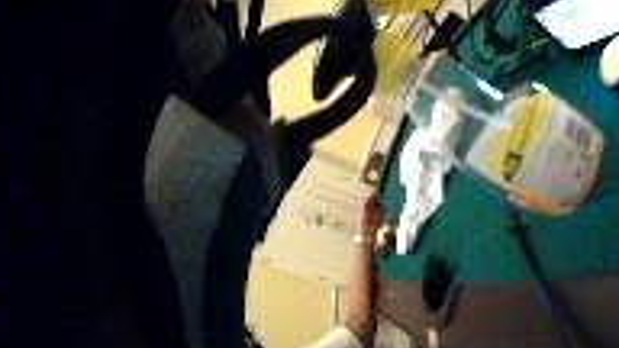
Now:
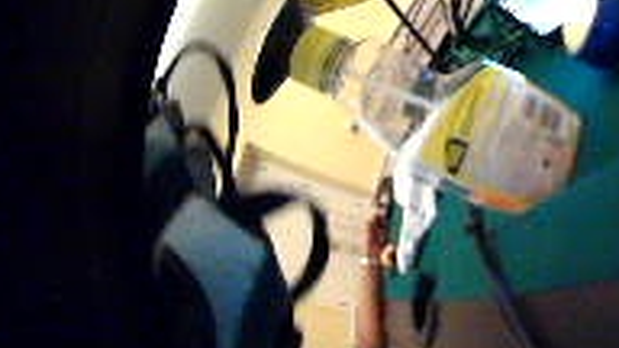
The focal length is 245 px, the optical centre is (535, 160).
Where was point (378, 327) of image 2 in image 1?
[370, 305]
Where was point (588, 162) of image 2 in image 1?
[611, 176]
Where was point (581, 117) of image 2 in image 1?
[606, 136]
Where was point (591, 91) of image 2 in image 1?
[616, 116]
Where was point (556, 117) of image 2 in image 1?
[587, 136]
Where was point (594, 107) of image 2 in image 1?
[618, 130]
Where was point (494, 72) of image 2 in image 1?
[545, 97]
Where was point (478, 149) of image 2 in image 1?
[529, 162]
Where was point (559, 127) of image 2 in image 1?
[590, 144]
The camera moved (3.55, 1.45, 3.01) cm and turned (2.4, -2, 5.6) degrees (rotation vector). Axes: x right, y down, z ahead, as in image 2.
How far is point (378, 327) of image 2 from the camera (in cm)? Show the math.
Same point in image 1: (370, 305)
Lens distortion: too large to triangulate
Estimated depth ~ 52.0 cm
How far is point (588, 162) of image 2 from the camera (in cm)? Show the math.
Same point in image 1: (611, 176)
Lens distortion: small
With the camera's turn undone = (611, 176) rotated by (-2.4, 2, -5.6) degrees = (622, 179)
Shift in x = 622 - 588 = 34 px
Pixels from centre = 622 - 535 = 87 px
Depth = (focal length * move right - pixels from centre * move ahead) / shift = (245 * 3.55 - 87 * 3.01) / 34 = (869.75 - 261.87) / 34 = 607.88 / 34 = 17.9 cm
